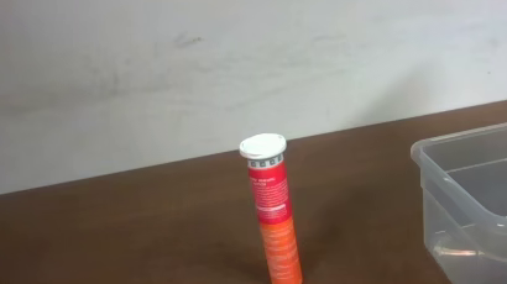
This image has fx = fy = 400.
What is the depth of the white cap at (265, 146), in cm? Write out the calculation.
True size ≈ 3.2 cm
Edge pixels: (240, 146), (285, 146)
Size in the image = 285 - 240 = 45 px
Distance from the camera = focal length × true size / size in the image = 400 × 3.2 / 45 = 28.4 cm
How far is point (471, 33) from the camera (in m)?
0.604
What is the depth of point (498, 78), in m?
0.642
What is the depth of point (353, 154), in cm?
56.2
